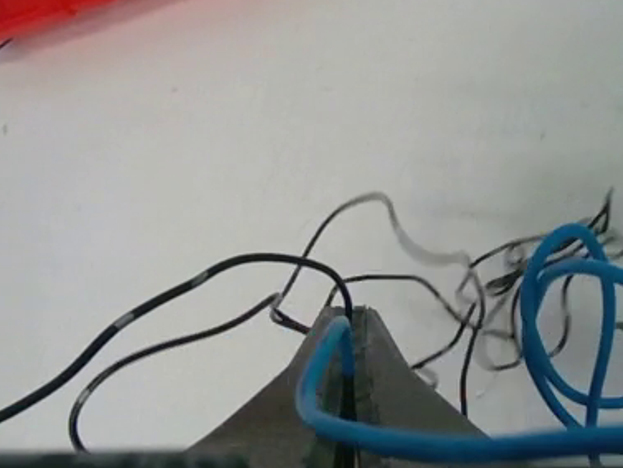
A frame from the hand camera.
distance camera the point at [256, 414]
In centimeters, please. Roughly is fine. 9 cm
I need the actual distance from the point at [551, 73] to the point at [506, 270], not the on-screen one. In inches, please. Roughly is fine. 3 in
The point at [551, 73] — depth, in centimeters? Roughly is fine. 25 cm
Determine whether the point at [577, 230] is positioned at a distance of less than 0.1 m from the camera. nope
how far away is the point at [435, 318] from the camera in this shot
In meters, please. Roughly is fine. 0.27 m
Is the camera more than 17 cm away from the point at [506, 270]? yep
